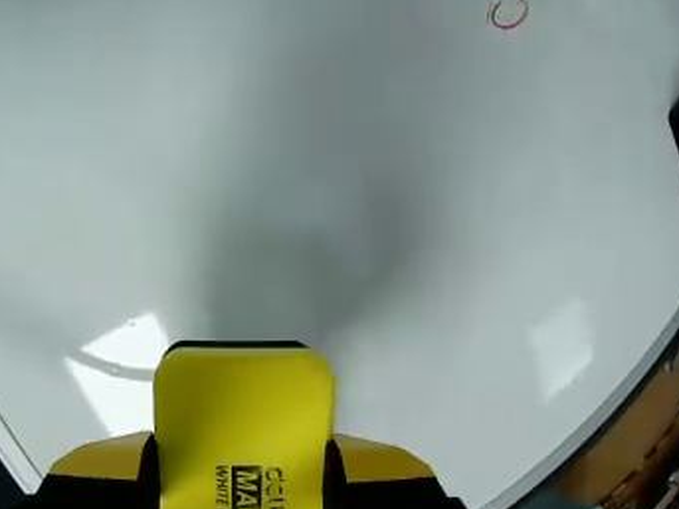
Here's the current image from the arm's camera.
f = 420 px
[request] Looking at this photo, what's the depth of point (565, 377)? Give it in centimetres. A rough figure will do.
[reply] 22 centimetres
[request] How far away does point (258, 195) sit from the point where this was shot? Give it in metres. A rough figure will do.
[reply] 0.17 metres
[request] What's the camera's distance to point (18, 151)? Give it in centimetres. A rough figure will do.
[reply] 14 centimetres
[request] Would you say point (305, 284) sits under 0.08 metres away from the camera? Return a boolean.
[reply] false
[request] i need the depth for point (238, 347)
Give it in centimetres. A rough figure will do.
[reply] 10 centimetres
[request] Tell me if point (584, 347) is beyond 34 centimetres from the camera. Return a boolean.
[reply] false
